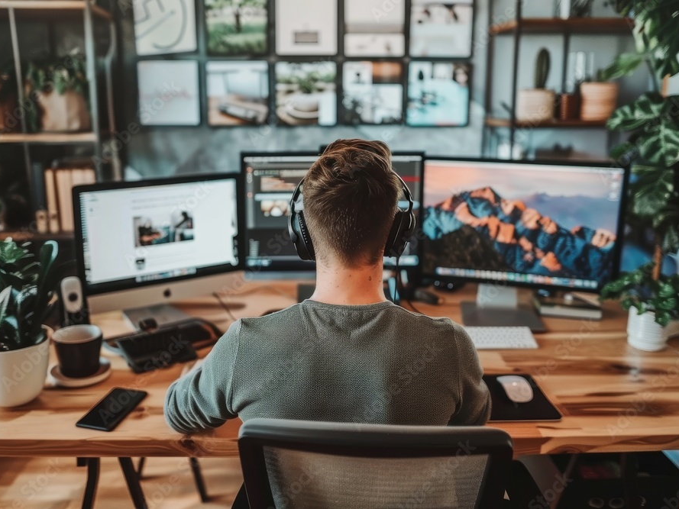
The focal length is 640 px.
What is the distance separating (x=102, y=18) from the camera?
2.73 metres

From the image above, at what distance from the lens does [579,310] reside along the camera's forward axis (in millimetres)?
2058

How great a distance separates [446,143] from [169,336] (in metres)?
1.65

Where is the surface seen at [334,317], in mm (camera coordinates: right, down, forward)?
(-8, 106, 1077)

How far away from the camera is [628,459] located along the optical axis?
5.08 feet

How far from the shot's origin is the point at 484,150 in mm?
2919

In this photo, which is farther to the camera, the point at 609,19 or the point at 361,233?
the point at 609,19

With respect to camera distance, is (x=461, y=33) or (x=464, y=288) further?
(x=461, y=33)

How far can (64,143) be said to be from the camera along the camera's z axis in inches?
114

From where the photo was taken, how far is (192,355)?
5.69 ft

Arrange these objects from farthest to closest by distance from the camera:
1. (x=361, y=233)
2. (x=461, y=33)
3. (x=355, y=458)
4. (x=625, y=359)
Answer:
(x=461, y=33) → (x=625, y=359) → (x=361, y=233) → (x=355, y=458)

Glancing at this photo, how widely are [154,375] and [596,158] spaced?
2.21m

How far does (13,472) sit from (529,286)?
1.90 m

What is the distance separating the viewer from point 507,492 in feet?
4.34

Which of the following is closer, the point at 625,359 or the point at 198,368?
the point at 198,368

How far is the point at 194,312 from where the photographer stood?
2.09 m

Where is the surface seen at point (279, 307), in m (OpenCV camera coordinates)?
(-0.20, 0.18, 2.11)

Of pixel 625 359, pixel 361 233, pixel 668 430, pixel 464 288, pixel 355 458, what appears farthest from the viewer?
pixel 464 288

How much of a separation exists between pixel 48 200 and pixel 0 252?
1.31 m

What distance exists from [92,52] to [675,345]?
2.34m

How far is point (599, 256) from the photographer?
1.89m

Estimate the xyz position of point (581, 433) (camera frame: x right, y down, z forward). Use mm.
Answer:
(511, 377, 1360)

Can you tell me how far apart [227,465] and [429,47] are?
192cm
